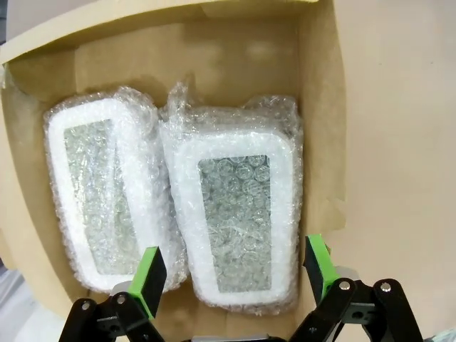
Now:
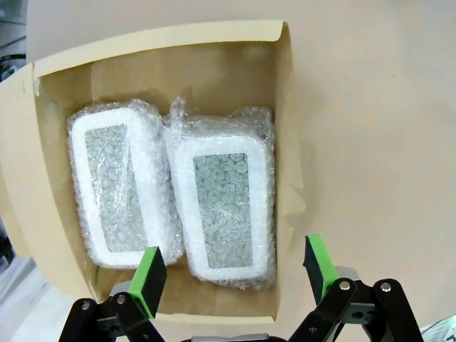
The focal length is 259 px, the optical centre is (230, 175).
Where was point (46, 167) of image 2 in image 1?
[17, 176]
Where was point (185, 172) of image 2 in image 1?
[188, 180]
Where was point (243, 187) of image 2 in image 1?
[264, 198]
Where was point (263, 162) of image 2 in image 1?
[290, 167]
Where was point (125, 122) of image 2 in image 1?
[111, 117]
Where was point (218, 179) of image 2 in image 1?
[231, 190]
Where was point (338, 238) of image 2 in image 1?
[365, 249]
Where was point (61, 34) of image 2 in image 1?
[43, 18]
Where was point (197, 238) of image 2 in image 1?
[205, 260]
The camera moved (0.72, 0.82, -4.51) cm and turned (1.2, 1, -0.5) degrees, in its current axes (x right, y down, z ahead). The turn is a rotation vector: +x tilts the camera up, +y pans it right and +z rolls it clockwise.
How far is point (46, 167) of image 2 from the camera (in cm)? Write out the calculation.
In image 1: (17, 176)
Lens distortion: too large to triangulate
Depth by eye: about 16.8 cm
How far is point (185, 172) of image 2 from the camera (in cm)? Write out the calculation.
In image 1: (188, 180)
Lens distortion: small
Without the rotation = (188, 180) rotated by (-1.2, -1, 0.5) degrees = (183, 185)
Disparity in y = 185 - 172 = 13 px
Pixels from centre = 185 - 175 = 10 px
Depth = (focal length * move down - pixels from centre * move ahead) / disparity = (259 * 0.82 - 10 * (-4.51)) / 13 = (212.38 - (-45.1)) / 13 = 257.48 / 13 = 19.8 cm
